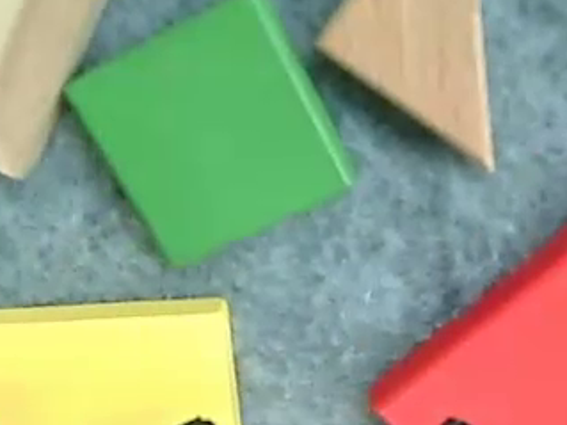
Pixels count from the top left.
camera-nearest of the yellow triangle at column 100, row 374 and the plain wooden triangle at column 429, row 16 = The plain wooden triangle.
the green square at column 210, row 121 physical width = 3.5cm.
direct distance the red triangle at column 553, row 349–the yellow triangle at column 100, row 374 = 8.3cm.
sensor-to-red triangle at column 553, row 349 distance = 14.4cm.
